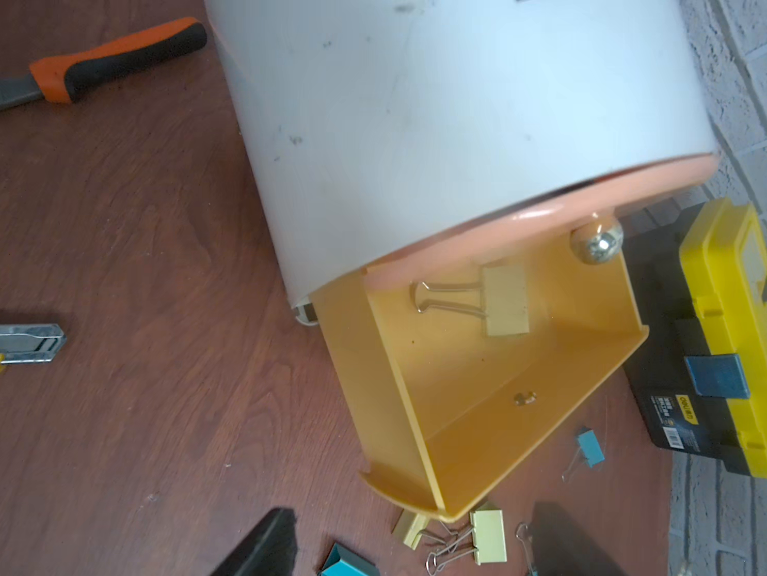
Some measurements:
If a tool sweeps the binder clip at (347, 573) rightward in the camera image, does the binder clip at (347, 573) get closer to the yellow utility knife at (13, 343)?
No.
If the yellow utility knife at (13, 343) were pushed directly away from the centre of the photo, which way would it move in the image, right or left?
Left.
With two side-by-side cameras at this spot, which would have the bigger pixel offset between views: the yellow utility knife at (13, 343) or the binder clip at (347, 573)?
The yellow utility knife.
Advising a photographer using on-camera flash on two matching objects: which risks being underexposed, the binder clip at (347, 573) or the yellow utility knife at (13, 343)?
The binder clip.
